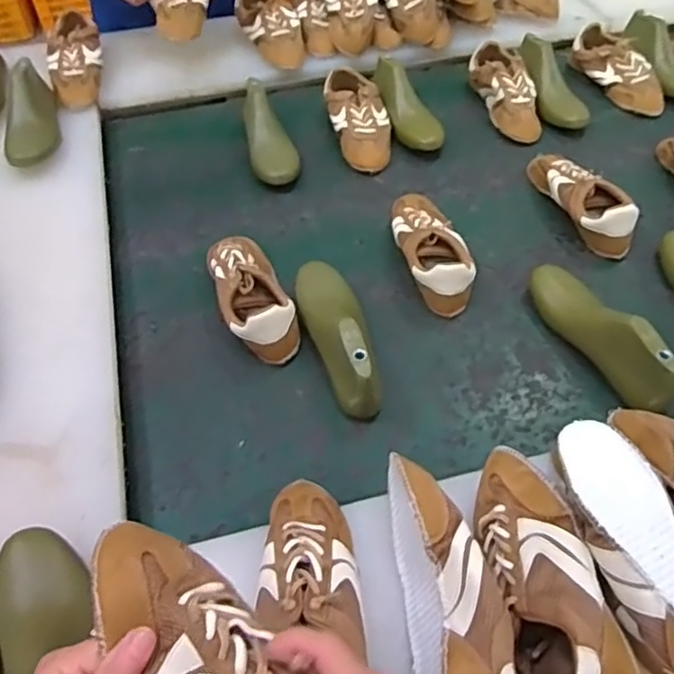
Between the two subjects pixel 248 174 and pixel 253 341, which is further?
pixel 248 174

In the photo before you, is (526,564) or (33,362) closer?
(526,564)

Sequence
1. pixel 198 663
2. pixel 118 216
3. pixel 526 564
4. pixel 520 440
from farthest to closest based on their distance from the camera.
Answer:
pixel 118 216
pixel 520 440
pixel 526 564
pixel 198 663

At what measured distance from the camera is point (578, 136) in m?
1.09

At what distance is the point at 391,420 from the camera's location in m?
0.73

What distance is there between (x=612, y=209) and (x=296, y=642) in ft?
2.43

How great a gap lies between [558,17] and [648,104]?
0.28 metres

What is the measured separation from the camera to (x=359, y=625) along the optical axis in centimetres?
49.8

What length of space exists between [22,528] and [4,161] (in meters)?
0.61

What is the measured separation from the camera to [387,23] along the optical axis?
3.906ft

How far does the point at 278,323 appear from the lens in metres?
0.75

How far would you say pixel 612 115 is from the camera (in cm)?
112.4

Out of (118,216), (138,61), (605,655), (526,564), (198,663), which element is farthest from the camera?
(138,61)

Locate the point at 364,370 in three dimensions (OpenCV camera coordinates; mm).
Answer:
(31, 38, 689)

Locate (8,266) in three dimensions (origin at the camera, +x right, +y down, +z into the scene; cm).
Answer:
(-42.8, -9.2, 80.7)

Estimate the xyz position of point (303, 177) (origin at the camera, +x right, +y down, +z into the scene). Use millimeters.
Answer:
(-56, -261, 1018)

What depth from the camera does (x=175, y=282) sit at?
87.4 cm

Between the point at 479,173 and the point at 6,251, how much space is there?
0.72 meters

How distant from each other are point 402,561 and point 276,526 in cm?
12.2

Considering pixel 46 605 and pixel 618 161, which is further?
pixel 618 161

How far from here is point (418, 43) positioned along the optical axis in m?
1.18

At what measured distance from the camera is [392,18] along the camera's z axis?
118.7 cm

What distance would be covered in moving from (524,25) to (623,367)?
2.805 ft
